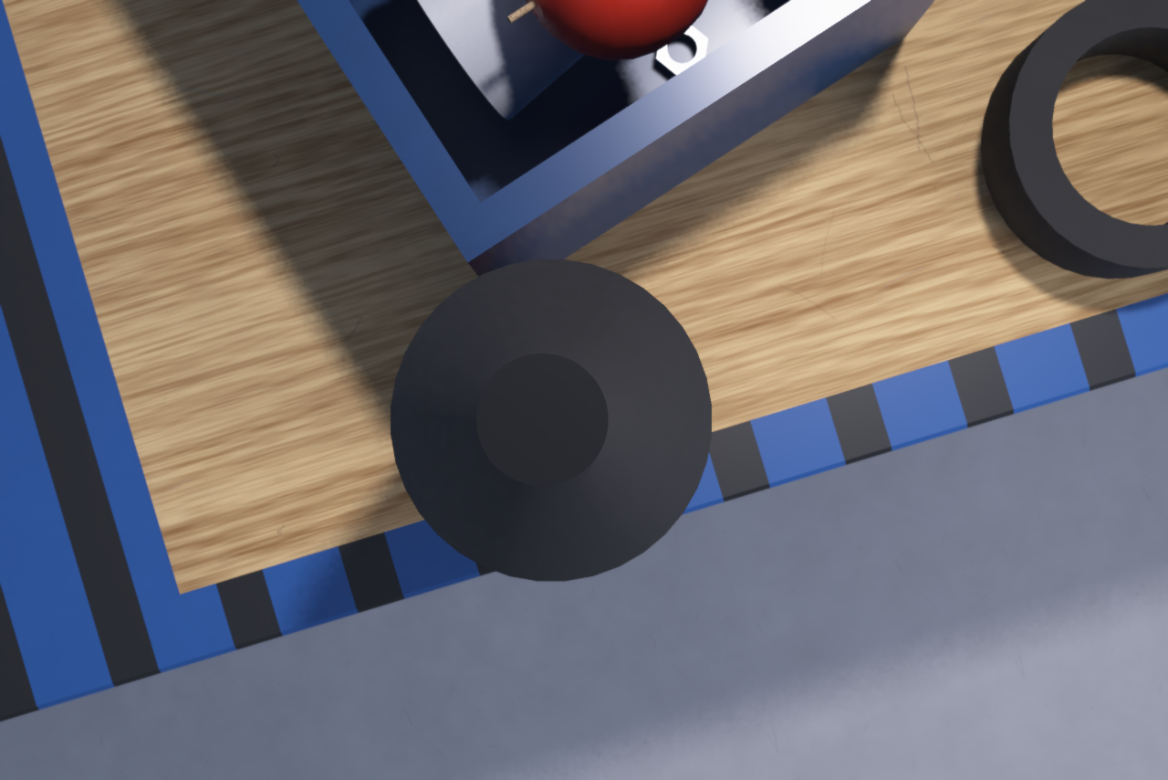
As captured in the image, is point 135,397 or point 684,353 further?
point 135,397

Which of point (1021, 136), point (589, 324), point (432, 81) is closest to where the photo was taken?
point (589, 324)

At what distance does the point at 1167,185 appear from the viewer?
694 millimetres

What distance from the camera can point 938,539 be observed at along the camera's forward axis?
1.53 meters

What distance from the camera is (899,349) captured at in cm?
69.3

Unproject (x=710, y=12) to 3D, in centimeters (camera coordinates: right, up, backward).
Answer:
(5.2, 15.5, -69.3)

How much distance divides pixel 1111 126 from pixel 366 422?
33.0 cm

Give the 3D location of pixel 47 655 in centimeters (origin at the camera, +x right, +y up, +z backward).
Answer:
(-22.0, -10.9, -69.3)

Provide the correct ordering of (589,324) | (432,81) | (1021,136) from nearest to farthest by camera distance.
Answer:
1. (589,324)
2. (1021,136)
3. (432,81)

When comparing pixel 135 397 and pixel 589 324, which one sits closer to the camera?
pixel 589 324

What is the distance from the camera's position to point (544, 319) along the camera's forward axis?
1.399 feet

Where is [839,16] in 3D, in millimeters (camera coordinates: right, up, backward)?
(80, 116, -525)

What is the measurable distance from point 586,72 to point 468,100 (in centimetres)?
5.0

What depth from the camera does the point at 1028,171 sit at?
25.43 inches

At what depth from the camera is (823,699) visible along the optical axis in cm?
153.2

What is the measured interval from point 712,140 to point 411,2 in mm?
155

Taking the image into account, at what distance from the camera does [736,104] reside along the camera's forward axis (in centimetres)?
56.5

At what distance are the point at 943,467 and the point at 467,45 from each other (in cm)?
102.6

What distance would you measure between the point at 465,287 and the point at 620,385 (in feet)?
0.22

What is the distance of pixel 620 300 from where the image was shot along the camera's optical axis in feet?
1.47

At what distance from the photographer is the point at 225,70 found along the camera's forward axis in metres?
0.70

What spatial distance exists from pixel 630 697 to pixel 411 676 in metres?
0.20
